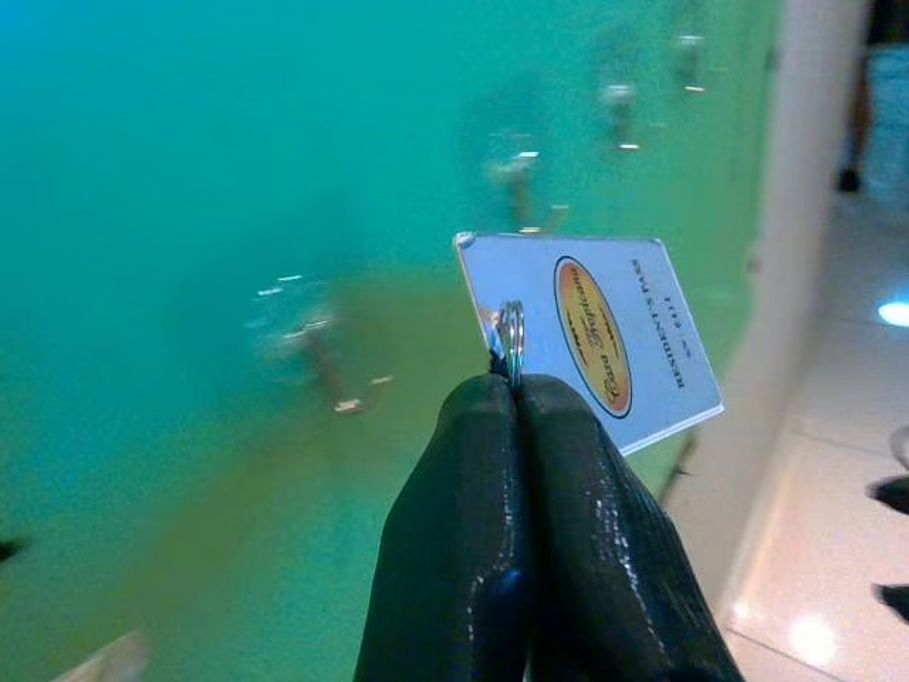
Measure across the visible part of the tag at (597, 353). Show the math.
Real size ≈ 5.5 cm
Edge pixels: (552, 236), (635, 449)
Size in the image = sqrt((635 - 552)^2 + (449 - 236)^2) = 229 px
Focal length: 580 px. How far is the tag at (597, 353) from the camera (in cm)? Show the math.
Depth = focal length * real size / size in the image = 580 * 5.5 / 229 = 13.9 cm
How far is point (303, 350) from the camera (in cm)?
15.4
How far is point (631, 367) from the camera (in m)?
0.148
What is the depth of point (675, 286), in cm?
17.3
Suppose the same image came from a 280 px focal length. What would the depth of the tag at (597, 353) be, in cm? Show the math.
Depth = focal length * real size / size in the image = 280 * 5.5 / 229 = 6.7 cm
